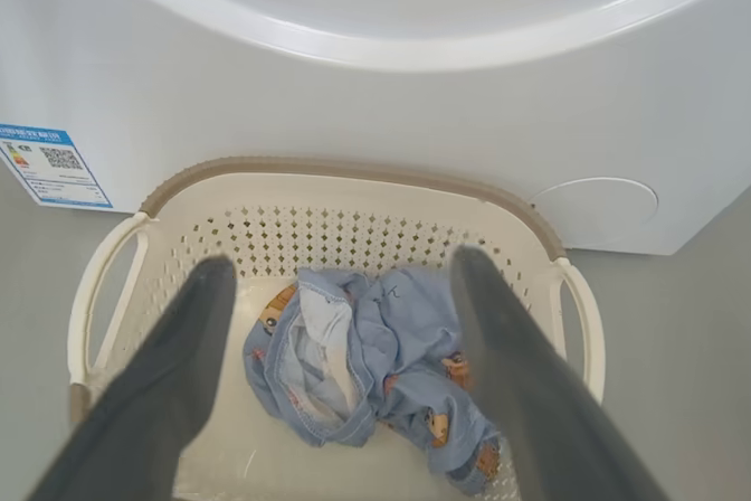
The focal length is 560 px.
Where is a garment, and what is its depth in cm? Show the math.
Pixel: (354, 366)
Edges: (358, 445), (413, 269)
Span in the image = sqrt((413 - 358)^2 + (445 - 269)^2) = 184 px
True span: about 12.9 cm
Distance = focal length * true span / span in the image = 560 * 12.9 / 184 = 39.3 cm
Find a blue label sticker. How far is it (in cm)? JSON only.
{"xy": [37, 150], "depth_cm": 41.6}
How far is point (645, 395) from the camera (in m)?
0.433
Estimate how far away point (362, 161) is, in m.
0.398
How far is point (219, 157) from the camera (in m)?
0.405
